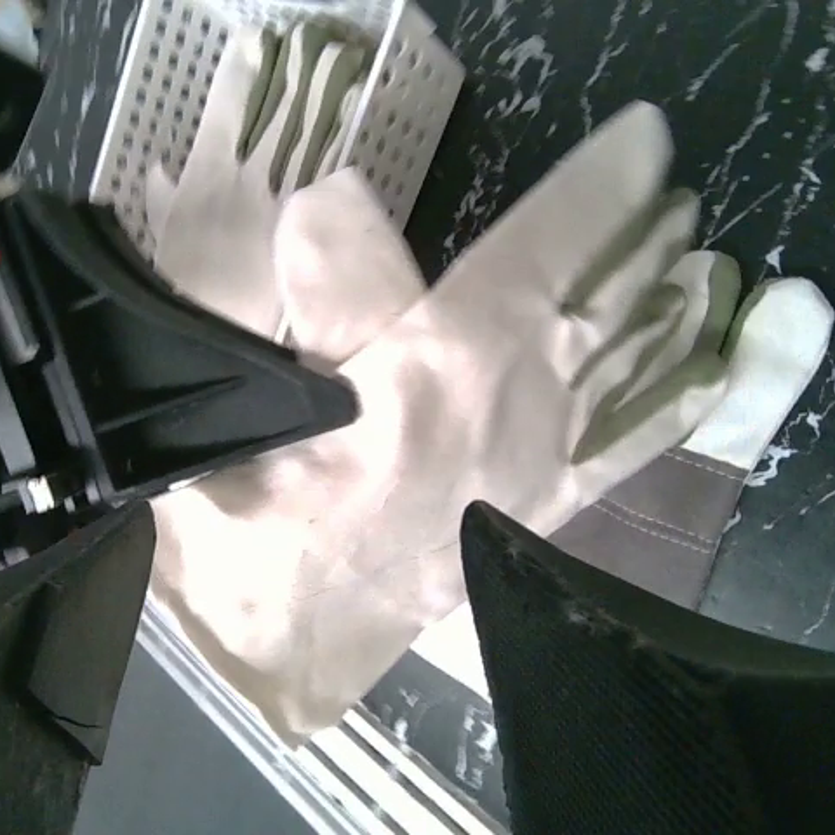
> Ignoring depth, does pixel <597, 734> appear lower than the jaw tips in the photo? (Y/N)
Y
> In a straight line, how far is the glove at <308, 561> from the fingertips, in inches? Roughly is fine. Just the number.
3
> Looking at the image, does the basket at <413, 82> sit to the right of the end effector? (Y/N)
Y
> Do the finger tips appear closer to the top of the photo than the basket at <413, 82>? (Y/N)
N
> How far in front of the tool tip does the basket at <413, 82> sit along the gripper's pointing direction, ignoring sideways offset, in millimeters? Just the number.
277
